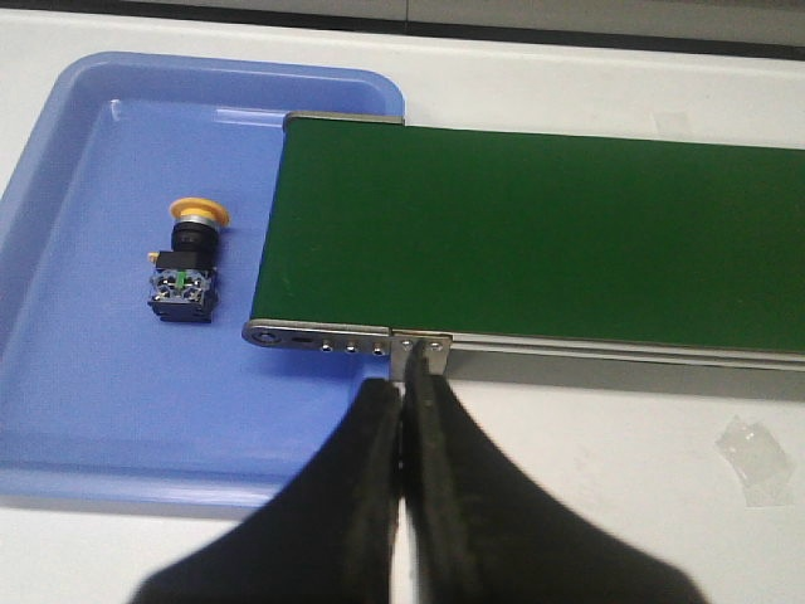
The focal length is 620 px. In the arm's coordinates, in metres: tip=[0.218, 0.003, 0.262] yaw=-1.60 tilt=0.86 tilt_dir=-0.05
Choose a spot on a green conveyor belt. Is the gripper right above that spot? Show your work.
Green conveyor belt: at (528, 232)
Going straight down, the gripper lands at: (370, 562)
Error right in the picture ≈ 0.086 m
Error up in the picture ≈ 0.178 m
Picture right, in the arm's axes = (cos(yaw), sin(yaw)) = (cos(-1.60), sin(-1.60)) = (-0.029, -1.000)
Picture up, in the arm's axes = (-sin(yaw), cos(yaw)) = (1.000, -0.029)
Move = error right × picture right + error up × picture up = 0.086 × (-0.029, -1.000) + 0.178 × (1.000, -0.029) = (0.176, -0.091) m
New position = tip + move = (0.218, 0.003) + (0.176, -0.091) = (0.394, -0.088) m
Length of the move = √(0.176² + (-0.091)²) = 0.198 m
Lined up (within 0.02 m)? 0.198 ≥ 0.02, so no
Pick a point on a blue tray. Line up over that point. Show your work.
Blue tray: at (76, 403)
Going straight down, the gripper lands at: (370, 562)
Error right in the picture ≈ -0.177 m
Error up in the picture ≈ 0.083 m
Picture right, in the arm's axes = (cos(yaw), sin(yaw)) = (cos(-1.60), sin(-1.60)) = (-0.029, -1.000)
Picture up, in the arm's axes = (-sin(yaw), cos(yaw)) = (1.000, -0.029)
Move = error right × picture right + error up × picture up = -0.177 × (-0.029, -1.000) + 0.083 × (1.000, -0.029) = (0.088, 0.175) m
New position = tip + move = (0.218, 0.003) + (0.088, 0.175) = (0.306, 0.178) m
Length of the move = √(0.088² + 0.175²) = 0.196 m
Lined up before the move (within 0.02 m)? 0.196 ≥ 0.02, so no
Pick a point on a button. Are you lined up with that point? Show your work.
Button: at (186, 258)
Going straight down, the gripper lands at: (370, 562)
Error right in the picture ≈ -0.123 m
Error up in the picture ≈ 0.168 m
Picture right, in the arm's axes = (cos(yaw), sin(yaw)) = (cos(-1.60), sin(-1.60)) = (-0.029, -1.000)
Picture up, in the arm's axes = (-sin(yaw), cos(yaw)) = (1.000, -0.029)
Move = error right × picture right + error up × picture up = -0.123 × (-0.029, -1.000) + 0.168 × (1.000, -0.029) = (0.172, 0.118) m
New position = tip + move = (0.218, 0.003) + (0.172, 0.118) = (0.390, 0.121) m
Length of the move = √(0.172² + 0.118²) = 0.209 m
Lined up (within 0.02 m)? 0.209 ≥ 0.02, so no
